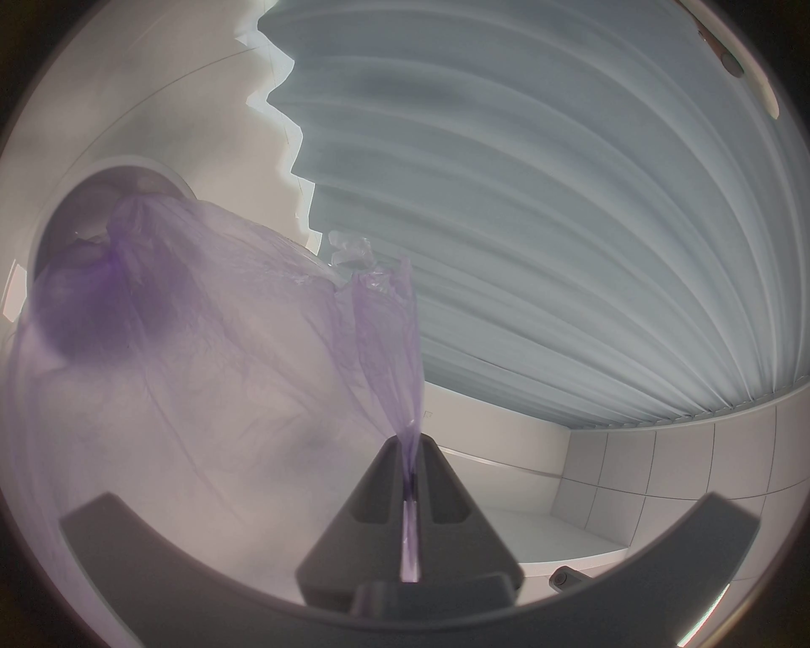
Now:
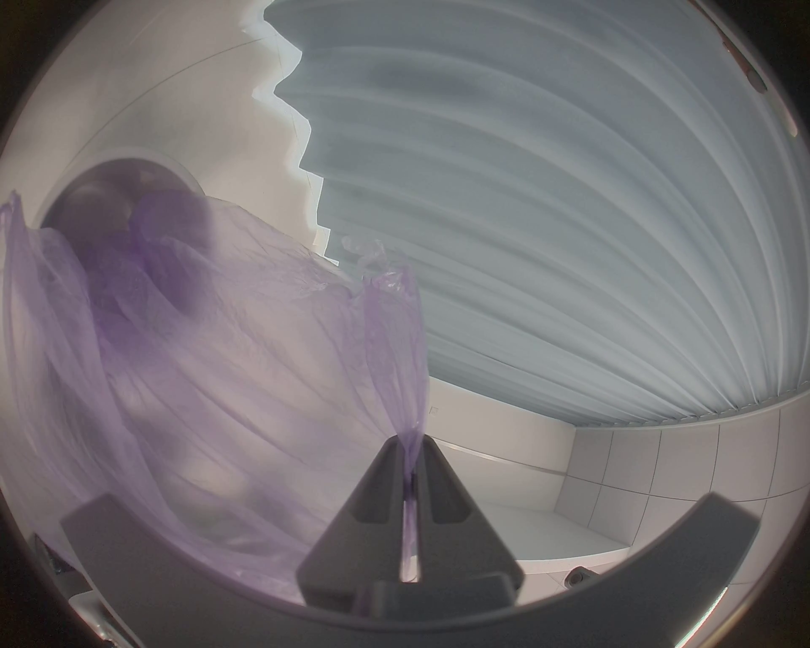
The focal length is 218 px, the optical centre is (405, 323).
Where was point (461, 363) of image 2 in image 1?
[453, 366]
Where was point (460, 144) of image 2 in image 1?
[444, 150]
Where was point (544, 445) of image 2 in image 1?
[538, 447]
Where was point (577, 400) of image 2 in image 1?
[569, 402]
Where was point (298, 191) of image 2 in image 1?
[290, 196]
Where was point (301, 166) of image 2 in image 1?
[293, 172]
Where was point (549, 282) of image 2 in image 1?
[535, 284]
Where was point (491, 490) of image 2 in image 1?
[486, 493]
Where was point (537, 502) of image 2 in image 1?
[532, 504]
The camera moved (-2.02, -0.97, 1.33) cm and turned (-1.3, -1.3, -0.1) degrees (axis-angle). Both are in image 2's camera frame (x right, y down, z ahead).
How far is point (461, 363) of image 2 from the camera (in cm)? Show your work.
Match in image 1: (453, 366)
Lens distortion: small
With the camera's turn undone = (453, 366) rotated by (1.3, 1.3, 0.1) degrees = (458, 361)
Disparity in x = 458 - 461 = -3 px, too small to triangulate
Depth ~ 150.7 cm
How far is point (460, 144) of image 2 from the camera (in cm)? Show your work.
Match in image 1: (444, 150)
Lens distortion: too large to triangulate
Depth ~ 36.1 cm
